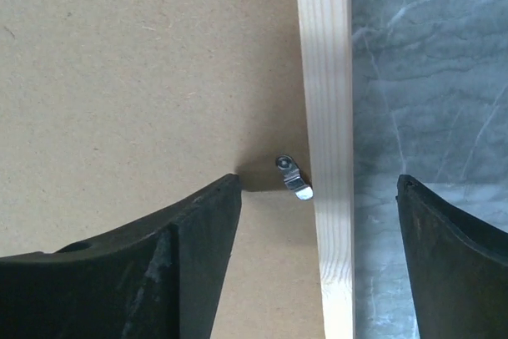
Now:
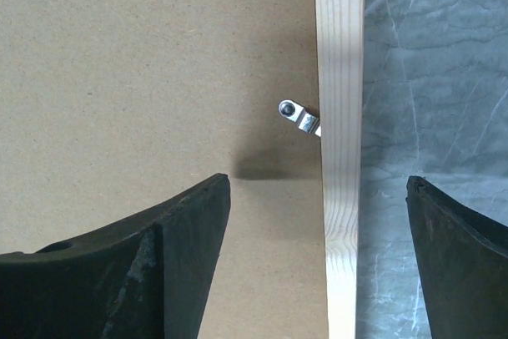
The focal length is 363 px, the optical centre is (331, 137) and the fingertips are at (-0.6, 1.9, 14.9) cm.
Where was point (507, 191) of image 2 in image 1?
[497, 214]
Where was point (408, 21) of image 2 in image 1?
[386, 53]
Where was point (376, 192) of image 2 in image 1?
[367, 218]
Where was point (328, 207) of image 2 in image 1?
[320, 221]
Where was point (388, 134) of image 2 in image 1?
[374, 162]
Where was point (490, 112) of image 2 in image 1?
[475, 138]
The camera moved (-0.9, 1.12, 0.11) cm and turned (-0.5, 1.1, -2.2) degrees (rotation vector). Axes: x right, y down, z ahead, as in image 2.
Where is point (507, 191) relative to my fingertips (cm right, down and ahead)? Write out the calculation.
Match in image 1: (497, 214)
Lens distortion: small
Corrected for the turn = (497, 214) rotated by (0.5, -1.1, 2.2) degrees = (485, 216)
Disparity in y = 216 − 191 = 25 px
Pixels from centre = 216 − 137 = 79 px
Depth = (focal length × move down − pixels from centre × move ahead) / disparity = (363 × 1.12 − 79 × 0.11) / 25 = (406.56 − 8.69) / 25 = 397.87 / 25 = 15.9 cm
Right of the camera = (x − centre x) × depth / focal length = (507 − 331) × 15.9 / 363 = 7.7 cm
Down from the camera = (y − centre y) × depth / focal length = (191 − 137) × 15.9 / 363 = 2.4 cm
Offset = (right, down, depth) − fingertips = (7.7, 2.4, 15.9) − (-0.6, 1.9, 14.9) = (8.3, 0.5, 1.0) cm
Between the fingers? no
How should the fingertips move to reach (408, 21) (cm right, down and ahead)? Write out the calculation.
Match in image 1: (386, 53)
Lens distortion: small
Corrected for the turn = (386, 53) rotated by (0.5, -1.1, 2.2) degrees = (382, 52)
Disparity in y = 52 − 21 = 31 px
Pixels from centre = 52 − 137 = -85 px
Depth = (focal length × move down − pixels from centre × move ahead) / disparity = (363 × 1.12 − (-85) × 0.11) / 31 = (406.56 − (-9.35)) / 31 = 415.91 / 31 = 13.4 cm
Right of the camera = (x − centre x) × depth / focal length = (408 − 331) × 13.4 / 363 = 2.8 cm
Down from the camera = (y − centre y) × depth / focal length = (21 − 137) × 13.4 / 363 = -4.3 cm
Offset = (right, down, depth) − fingertips = (2.8, -4.3, 13.4) − (-0.6, 1.9, 14.9) = (3.4, -6.2, -1.5) cm
Between the fingers? no
